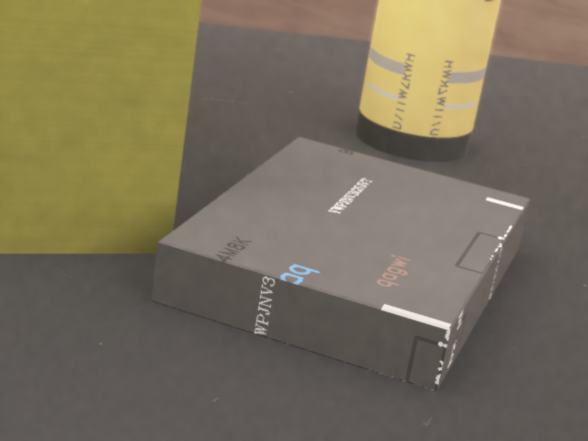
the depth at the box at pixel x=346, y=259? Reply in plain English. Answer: The image puts the box at pixel x=346, y=259 at a depth of 514 mm.
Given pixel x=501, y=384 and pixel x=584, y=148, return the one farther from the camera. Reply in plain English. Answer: Seen from the camera, of pixel x=501, y=384 and pixel x=584, y=148 the further one is pixel x=584, y=148.
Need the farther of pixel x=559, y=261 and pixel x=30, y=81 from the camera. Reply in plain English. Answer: As for pixel x=559, y=261 and pixel x=30, y=81, the farther away is pixel x=559, y=261.
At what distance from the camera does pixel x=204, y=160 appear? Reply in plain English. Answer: The distance between the camera and pixel x=204, y=160 comes out to 672 mm.
